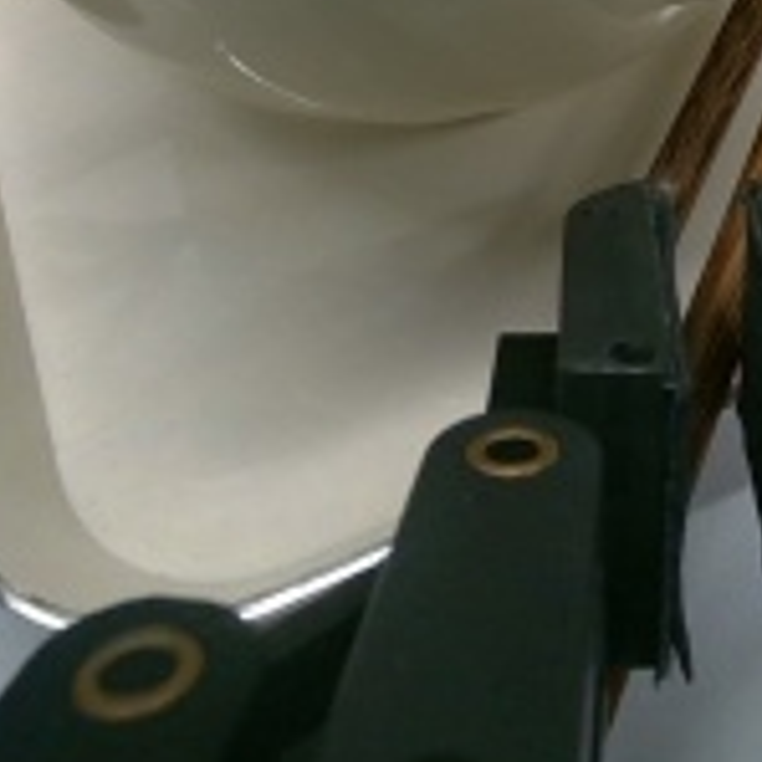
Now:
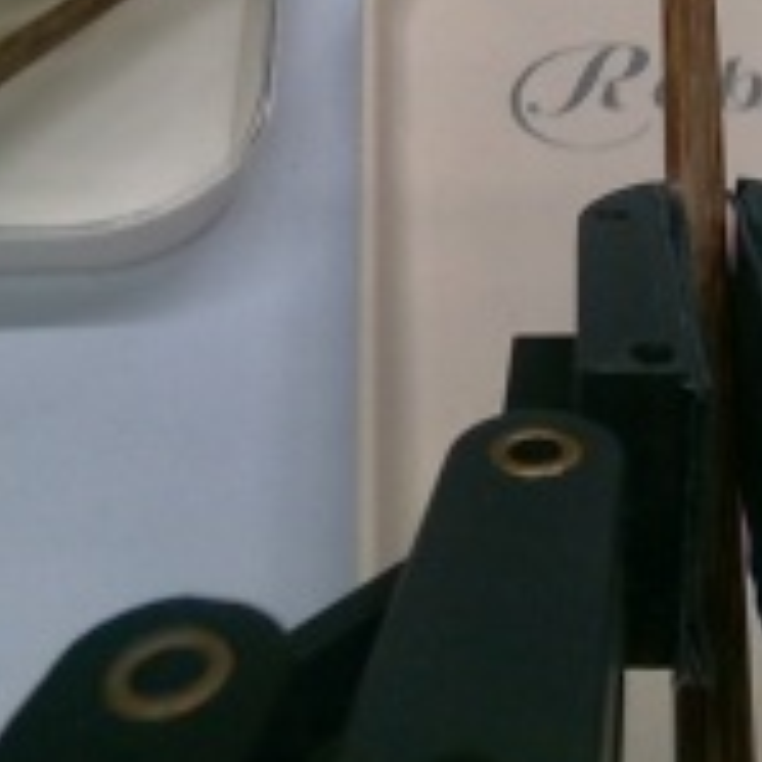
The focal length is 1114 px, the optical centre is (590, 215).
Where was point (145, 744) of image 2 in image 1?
on the gripper
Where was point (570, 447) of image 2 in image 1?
on the gripper
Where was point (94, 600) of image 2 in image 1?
out of view
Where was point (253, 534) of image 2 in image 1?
out of view
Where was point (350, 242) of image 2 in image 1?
out of view
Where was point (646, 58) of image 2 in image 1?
out of view
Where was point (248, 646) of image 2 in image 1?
on the gripper
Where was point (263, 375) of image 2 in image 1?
out of view
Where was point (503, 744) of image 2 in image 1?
on the gripper
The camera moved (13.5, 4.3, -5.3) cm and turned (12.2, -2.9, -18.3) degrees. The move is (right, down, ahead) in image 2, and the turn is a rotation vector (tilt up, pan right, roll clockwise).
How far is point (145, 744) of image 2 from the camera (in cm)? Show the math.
Match in image 1: it moves with the camera, so can't triangulate
Estimated depth ≈ 5.1 cm
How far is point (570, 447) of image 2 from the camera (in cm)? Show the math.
Match in image 1: it moves with the camera, so can't triangulate
Estimated depth ≈ 7.2 cm
